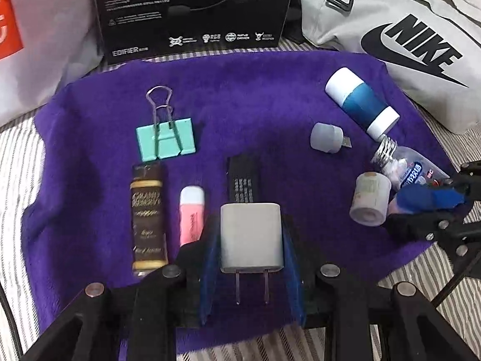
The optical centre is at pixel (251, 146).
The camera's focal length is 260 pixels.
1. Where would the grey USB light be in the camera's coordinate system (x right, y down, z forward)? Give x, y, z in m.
(0.060, -0.015, 0.198)
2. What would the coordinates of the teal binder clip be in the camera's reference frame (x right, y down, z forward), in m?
(-0.062, -0.012, 0.183)
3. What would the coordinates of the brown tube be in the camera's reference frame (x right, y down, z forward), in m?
(-0.066, 0.037, 0.153)
